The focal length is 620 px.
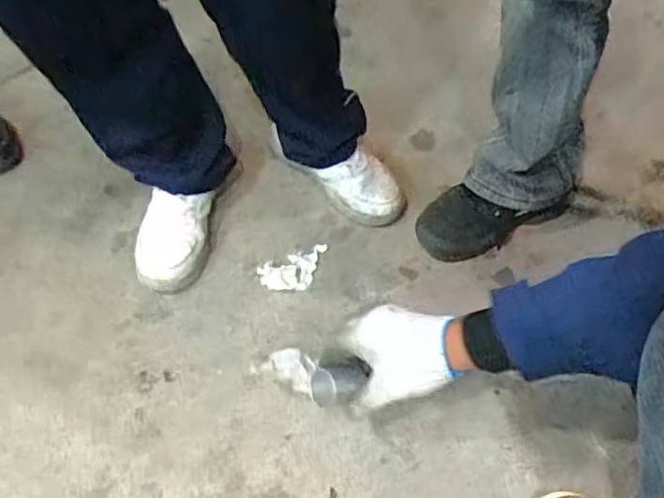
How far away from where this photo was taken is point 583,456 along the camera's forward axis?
2.310 feet

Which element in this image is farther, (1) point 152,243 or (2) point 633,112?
(2) point 633,112

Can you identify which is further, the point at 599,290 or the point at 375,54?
the point at 375,54

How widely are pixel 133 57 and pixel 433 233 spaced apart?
0.439 meters

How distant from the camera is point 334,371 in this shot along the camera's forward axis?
616 mm

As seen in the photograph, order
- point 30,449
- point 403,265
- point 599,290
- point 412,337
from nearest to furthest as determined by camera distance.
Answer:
point 599,290 → point 412,337 → point 30,449 → point 403,265

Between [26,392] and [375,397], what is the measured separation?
42.0 cm

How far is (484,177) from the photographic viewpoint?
2.676 feet

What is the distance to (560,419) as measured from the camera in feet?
2.400

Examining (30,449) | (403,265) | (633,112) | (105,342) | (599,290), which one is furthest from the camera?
(633,112)

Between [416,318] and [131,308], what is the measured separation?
0.401m

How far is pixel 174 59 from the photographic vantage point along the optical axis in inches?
30.45

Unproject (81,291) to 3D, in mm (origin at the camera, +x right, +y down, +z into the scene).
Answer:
(-323, 54, 797)

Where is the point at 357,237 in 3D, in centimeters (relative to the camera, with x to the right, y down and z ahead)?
(3.7, -1.7, 87.8)

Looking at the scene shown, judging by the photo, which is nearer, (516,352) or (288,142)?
(516,352)

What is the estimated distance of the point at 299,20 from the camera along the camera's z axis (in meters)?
0.663

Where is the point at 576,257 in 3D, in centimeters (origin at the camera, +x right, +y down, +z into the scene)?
(34.3, 1.1, 86.4)

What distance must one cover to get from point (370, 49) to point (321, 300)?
46.9 cm

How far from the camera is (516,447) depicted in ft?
2.333

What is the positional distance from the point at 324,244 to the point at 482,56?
0.495 meters

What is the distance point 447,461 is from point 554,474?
0.392 ft

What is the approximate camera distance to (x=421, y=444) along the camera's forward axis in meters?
0.709

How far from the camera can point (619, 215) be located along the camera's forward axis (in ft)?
2.915
